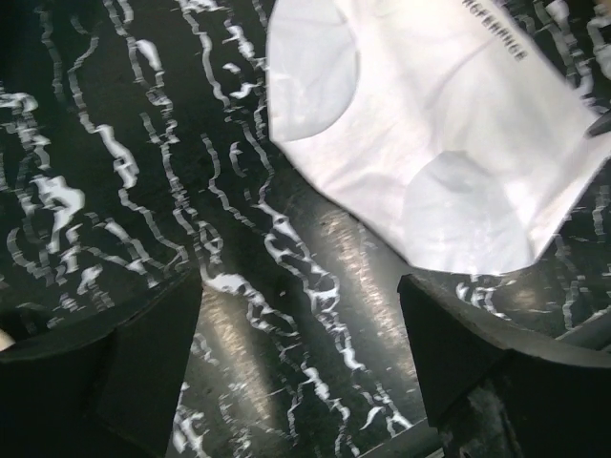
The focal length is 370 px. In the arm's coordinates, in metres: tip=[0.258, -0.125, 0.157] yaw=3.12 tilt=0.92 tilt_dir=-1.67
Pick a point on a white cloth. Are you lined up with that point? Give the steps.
White cloth: at (421, 112)
Where the gripper would land if it went straight down: (285, 266)
Error right in the picture ~ 0.110 m
Error up in the picture ~ 0.128 m
Picture right, in the arm's axes = (cos(yaw), sin(yaw)) = (cos(3.12), sin(3.12)) = (-1.000, 0.022)
Picture up, in the arm's axes = (-sin(yaw), cos(yaw)) = (-0.022, -1.000)
Move = error right * picture right + error up * picture up = 0.110 * (-1.000, 0.022) + 0.128 * (-0.022, -1.000) = (-0.113, -0.126) m
Goal = tip + move = (0.258, -0.125) + (-0.113, -0.126) = (0.145, -0.251) m
Distance to move = sqrt((-0.113)**2 + (-0.126)**2) = 0.169 m
Lined up (within 0.02 m)? 0.169 >= 0.02, so no
